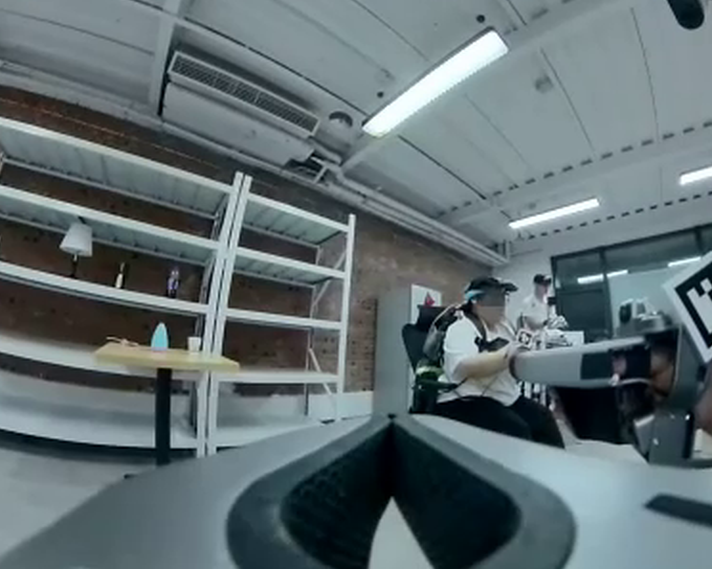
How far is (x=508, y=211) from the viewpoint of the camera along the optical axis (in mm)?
3911

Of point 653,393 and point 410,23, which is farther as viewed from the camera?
point 410,23

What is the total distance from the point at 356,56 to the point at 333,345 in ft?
8.75

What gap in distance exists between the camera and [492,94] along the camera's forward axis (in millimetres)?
1988

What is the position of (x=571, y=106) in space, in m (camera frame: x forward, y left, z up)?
(1.874, -1.872, 1.597)

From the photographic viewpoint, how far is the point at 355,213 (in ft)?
11.41

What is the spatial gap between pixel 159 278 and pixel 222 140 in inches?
53.12

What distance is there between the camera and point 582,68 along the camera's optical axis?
1.49m

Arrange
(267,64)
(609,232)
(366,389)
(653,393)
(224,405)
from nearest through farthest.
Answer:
(653,393), (267,64), (224,405), (366,389), (609,232)

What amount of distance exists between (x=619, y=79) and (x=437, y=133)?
1732 millimetres

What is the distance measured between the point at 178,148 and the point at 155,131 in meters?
0.28

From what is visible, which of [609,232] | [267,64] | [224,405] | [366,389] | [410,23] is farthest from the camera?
[609,232]

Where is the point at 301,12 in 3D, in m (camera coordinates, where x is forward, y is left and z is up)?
(1.496, 0.426, 1.810)

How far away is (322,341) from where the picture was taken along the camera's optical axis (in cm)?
297.7

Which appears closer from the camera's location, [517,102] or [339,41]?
[339,41]

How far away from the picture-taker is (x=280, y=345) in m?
2.70

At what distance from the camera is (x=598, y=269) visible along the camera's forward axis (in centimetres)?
395.6

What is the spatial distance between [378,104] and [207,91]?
4.700 ft

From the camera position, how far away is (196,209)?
233.6 cm

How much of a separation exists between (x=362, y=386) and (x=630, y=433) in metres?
3.21

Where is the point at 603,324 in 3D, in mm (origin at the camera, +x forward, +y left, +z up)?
(3737, -4057, -716)

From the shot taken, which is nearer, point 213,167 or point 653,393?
point 653,393

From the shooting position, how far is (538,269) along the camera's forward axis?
15.462 feet
